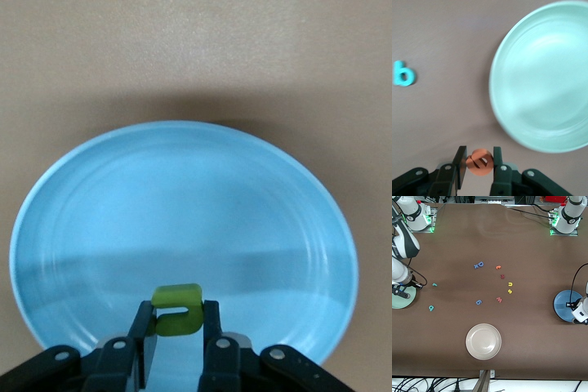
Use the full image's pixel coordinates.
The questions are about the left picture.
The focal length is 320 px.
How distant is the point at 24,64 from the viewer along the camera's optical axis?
0.164 meters

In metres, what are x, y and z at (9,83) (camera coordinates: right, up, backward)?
(-0.099, 0.060, -0.168)

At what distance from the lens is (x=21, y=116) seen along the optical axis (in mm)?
173

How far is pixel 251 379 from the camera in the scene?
0.344ft

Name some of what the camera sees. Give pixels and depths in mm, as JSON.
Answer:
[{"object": "blue plate", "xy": [180, 212], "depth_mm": 185}, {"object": "plain brown desk", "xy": [196, 57], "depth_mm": 160}, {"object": "olive-green arch-shaped letter", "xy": [193, 312], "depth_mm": 147}]

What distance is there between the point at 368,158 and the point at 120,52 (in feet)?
0.474

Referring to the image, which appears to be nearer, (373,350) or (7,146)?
(7,146)

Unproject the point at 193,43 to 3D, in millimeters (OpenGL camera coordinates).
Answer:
(-1, 76, -158)

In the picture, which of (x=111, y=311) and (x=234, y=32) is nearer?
(x=234, y=32)

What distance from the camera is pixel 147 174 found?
17.6 centimetres

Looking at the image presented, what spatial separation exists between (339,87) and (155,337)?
158 mm

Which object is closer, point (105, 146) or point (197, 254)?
point (105, 146)

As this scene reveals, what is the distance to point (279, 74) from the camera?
0.162 metres

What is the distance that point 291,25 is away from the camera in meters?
0.154

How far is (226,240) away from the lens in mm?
189

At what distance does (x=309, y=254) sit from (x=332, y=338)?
2.09 inches

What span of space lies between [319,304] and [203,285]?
2.81 inches

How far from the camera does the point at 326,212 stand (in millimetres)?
163
